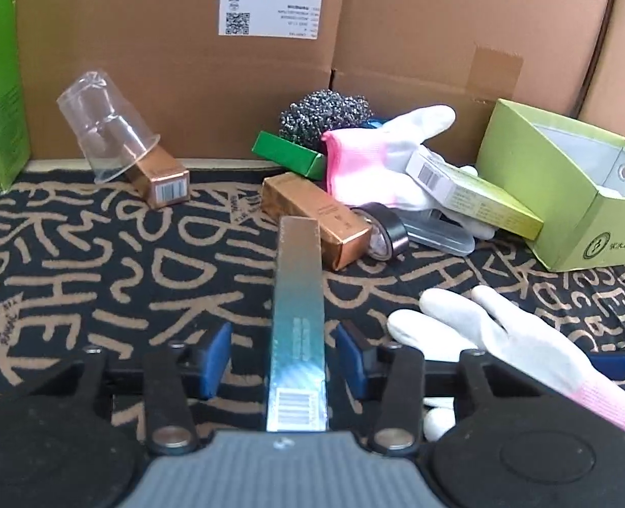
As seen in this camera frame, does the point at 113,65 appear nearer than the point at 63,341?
No

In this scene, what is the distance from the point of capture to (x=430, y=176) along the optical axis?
273mm

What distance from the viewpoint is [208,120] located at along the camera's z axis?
30.5 cm

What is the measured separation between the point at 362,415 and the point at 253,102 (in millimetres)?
257

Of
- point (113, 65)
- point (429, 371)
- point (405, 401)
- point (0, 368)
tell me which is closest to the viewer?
point (405, 401)

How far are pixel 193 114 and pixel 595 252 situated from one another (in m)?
0.384

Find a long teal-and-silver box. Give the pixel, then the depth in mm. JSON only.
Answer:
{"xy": [298, 324], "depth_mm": 144}

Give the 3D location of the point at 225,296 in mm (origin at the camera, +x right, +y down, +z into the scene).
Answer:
(-49, 24, 211)

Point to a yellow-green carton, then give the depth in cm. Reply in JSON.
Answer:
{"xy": [475, 199], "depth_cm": 25.9}

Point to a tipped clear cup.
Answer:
(106,128)

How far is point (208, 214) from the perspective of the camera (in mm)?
263

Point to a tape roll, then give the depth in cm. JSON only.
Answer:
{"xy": [383, 232], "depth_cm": 24.8}

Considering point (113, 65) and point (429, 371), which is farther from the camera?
point (113, 65)

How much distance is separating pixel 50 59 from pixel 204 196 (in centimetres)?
18.5

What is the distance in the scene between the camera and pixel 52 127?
0.268m

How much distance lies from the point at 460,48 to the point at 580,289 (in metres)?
0.247

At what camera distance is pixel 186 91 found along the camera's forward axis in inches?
11.12

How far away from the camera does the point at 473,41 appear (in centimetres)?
29.8

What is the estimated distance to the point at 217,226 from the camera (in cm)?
25.6

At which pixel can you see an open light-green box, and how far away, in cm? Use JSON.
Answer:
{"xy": [587, 191], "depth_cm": 23.8}

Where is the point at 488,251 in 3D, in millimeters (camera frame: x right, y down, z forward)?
(146, -1, 290)

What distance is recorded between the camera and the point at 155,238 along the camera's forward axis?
0.766 ft

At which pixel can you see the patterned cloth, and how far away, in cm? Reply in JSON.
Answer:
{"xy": [27, 293], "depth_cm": 17.5}
